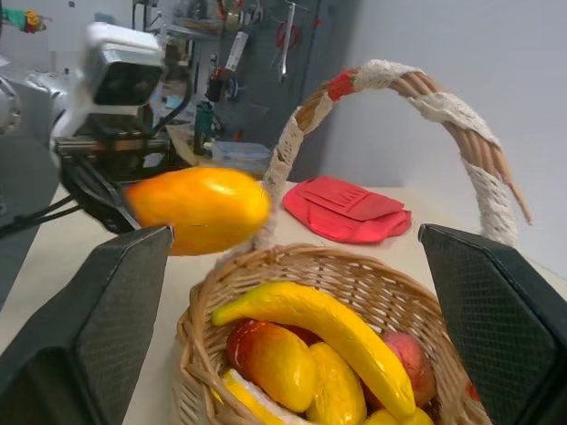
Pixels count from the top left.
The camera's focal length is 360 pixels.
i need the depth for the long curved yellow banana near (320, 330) The camera is 28.0 cm from the long curved yellow banana near (320, 330).
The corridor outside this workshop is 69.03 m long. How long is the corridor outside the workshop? The corridor is 69.03 m long.
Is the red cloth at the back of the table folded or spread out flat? Folded
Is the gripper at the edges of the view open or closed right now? The gripper is open, with its two dark fingers spread well apart.
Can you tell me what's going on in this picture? A wicker basket of fruit sits on a pale table between two dark gripper fingers, with a blurry orange-yellow fruit held up at the left and tools hanging in the background.
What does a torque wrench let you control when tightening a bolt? It lets you control how much turning force is applied to the bolt.
